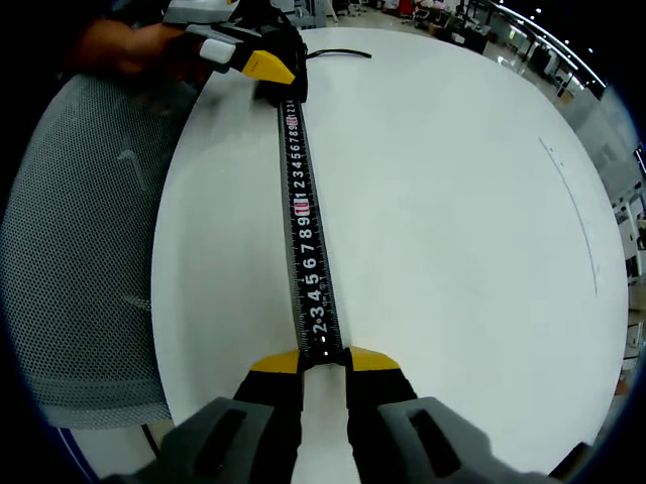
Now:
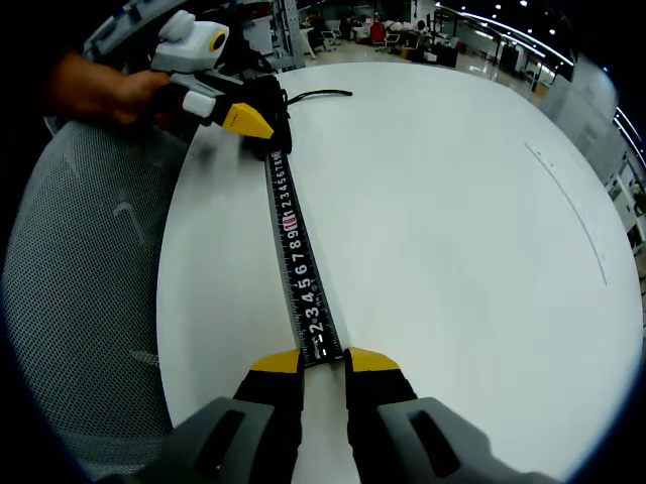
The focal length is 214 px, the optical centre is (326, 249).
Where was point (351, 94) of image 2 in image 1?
[372, 57]
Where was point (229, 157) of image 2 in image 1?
[241, 105]
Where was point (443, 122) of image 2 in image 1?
[462, 101]
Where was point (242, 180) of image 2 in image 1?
[252, 129]
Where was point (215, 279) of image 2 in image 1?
[216, 225]
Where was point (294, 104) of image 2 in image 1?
[312, 59]
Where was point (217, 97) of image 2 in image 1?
[237, 44]
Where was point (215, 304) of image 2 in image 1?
[214, 249]
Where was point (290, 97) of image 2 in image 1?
[309, 52]
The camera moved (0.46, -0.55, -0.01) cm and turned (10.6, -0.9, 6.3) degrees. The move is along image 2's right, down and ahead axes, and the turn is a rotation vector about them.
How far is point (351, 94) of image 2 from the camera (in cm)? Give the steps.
Match in image 1: (372, 57)
Lens distortion: too large to triangulate
Depth ≈ 28.7 cm
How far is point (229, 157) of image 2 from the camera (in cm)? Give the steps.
Match in image 1: (241, 105)
Lens distortion: too large to triangulate
Depth ≈ 23.4 cm
